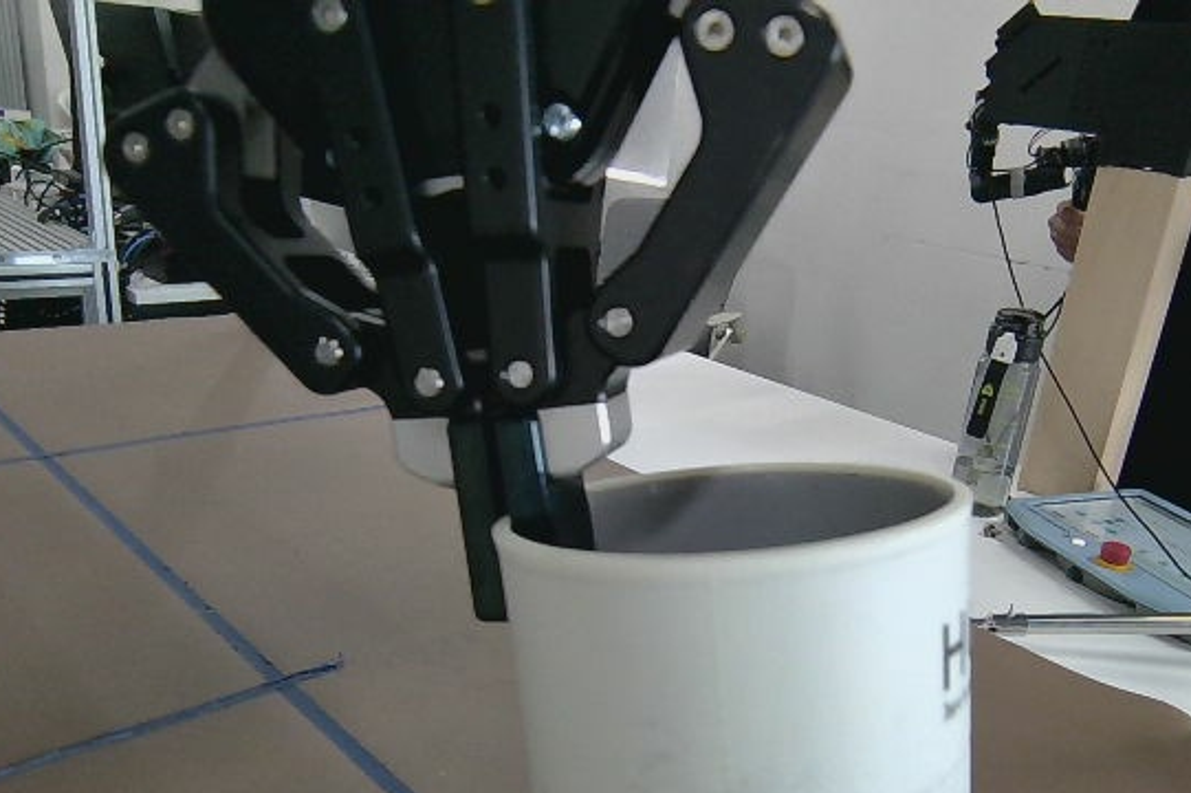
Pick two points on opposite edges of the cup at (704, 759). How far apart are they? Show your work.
True size ≈ 7.6 cm
Edge pixels: (529, 759), (969, 759)
Apparent size = 969 - 529 = 440 px
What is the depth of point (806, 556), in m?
0.151
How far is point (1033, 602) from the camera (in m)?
0.997
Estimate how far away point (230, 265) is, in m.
0.192
